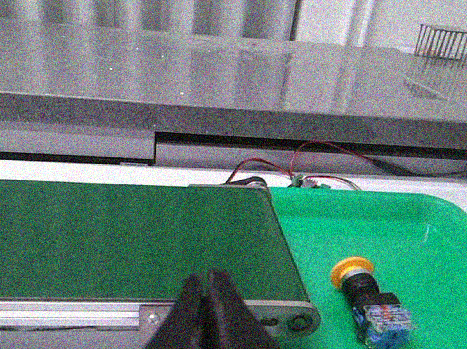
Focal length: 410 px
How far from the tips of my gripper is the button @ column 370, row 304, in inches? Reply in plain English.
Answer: The button @ column 370, row 304 is located 9.7 inches from the end effector's fingertips.
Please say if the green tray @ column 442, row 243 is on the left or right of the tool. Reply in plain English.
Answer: The green tray @ column 442, row 243 is positioned to the gripper's right.
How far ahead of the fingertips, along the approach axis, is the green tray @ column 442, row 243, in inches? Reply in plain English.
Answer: Depth-wise, along the approach, the green tray @ column 442, row 243 lies in front of the fingers by 12.0 inches.
